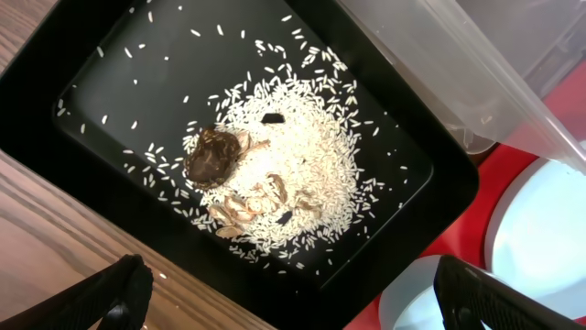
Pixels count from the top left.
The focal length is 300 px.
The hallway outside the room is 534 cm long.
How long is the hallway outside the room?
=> The hallway is 534 cm long.
Which has more distance from the camera: pixel (455, 211) or pixel (462, 258)?
=> pixel (462, 258)
How far back from the lens is pixel (234, 148)?
=> 20.5 cm
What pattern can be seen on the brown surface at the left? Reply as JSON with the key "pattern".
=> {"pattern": "wood grain"}
From the camera's viewpoint, is pixel (276, 250) closer in than the tray at (82, 55)? (yes/no)
=> no
What's the length of the vector from the tray at (82, 55) to pixel (234, 148)?
=> 11.0 cm
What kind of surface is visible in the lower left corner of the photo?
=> Brown wood-grain surface
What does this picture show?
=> A black tray holding scattered white rice-like grains and some brown pieces sits near a clear plastic container and pale round dishes, with dark gripper tips at the bottom edge.
